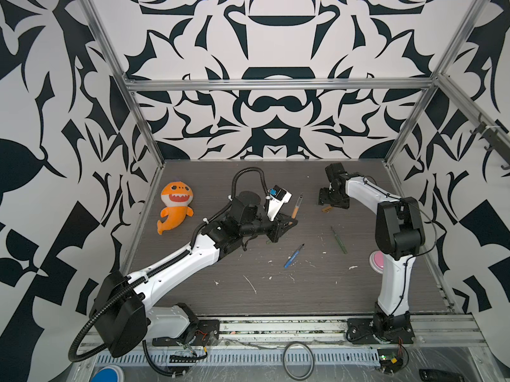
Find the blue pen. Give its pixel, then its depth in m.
(294, 256), 0.911 m
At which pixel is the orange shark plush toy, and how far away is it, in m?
(177, 196), 0.988 m
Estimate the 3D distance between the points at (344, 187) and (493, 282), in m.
0.50
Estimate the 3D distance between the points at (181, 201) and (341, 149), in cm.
82.6
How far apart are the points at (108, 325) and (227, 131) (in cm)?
90.8
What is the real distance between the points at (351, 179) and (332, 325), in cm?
46.7
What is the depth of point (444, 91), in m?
0.88
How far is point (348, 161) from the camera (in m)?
1.29
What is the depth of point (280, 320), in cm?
78.4
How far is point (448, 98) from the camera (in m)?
0.87
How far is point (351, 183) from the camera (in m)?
0.73
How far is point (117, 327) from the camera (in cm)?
39.9
